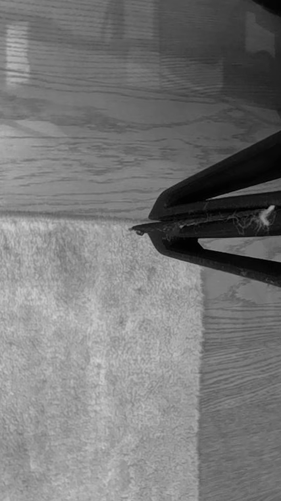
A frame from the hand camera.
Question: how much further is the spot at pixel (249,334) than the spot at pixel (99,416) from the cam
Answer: 76 millimetres

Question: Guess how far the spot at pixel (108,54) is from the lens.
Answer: 471 millimetres

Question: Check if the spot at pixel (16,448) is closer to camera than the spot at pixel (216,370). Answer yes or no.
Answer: yes

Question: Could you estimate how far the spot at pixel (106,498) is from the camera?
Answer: 463 millimetres

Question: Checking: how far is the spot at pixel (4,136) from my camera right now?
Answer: 437 millimetres

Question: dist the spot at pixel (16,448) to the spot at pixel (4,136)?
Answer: 309 millimetres

